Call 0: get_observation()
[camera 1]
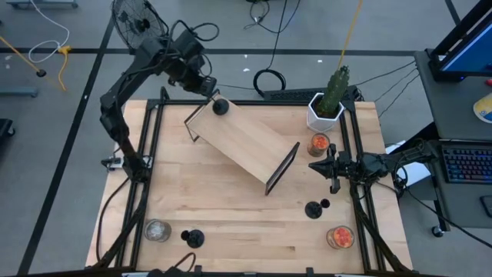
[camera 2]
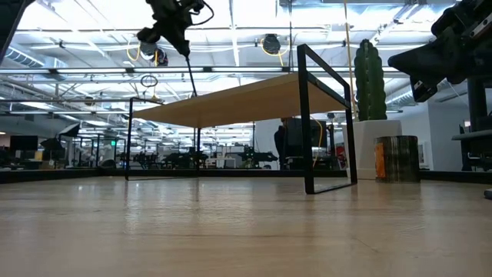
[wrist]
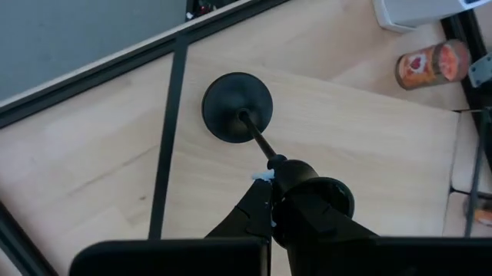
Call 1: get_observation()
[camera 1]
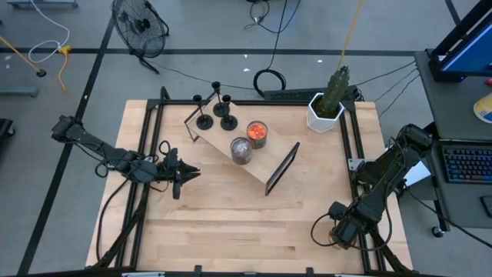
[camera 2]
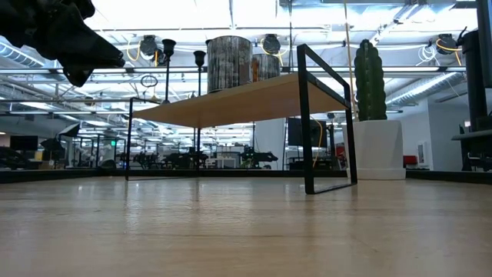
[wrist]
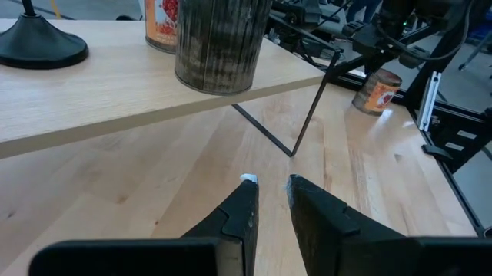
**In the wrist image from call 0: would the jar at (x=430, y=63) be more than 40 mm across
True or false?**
True

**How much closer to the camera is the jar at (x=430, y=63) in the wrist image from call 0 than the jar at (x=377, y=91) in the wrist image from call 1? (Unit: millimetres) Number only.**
104

